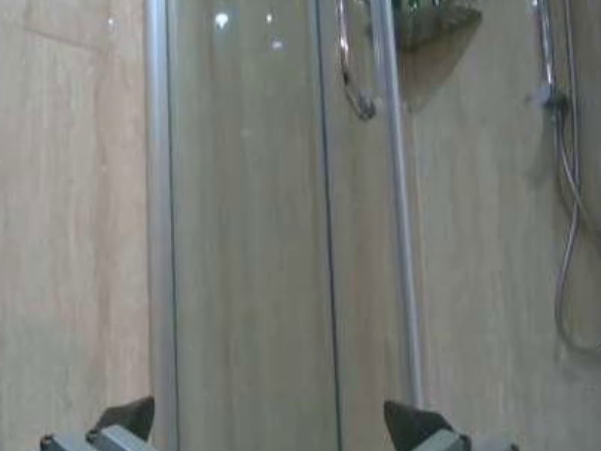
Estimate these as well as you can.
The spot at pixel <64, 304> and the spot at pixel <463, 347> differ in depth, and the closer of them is the spot at pixel <64, 304>.
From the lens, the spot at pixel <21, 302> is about 62.9 centimeters away.
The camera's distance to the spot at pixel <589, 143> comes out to 111.0 centimeters.
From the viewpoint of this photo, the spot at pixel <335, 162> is 54.2 centimeters away.
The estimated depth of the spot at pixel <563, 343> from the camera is 111.2 centimeters.
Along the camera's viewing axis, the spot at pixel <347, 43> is 54.8 centimeters out.
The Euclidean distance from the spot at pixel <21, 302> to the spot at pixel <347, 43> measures 49.6 centimeters.
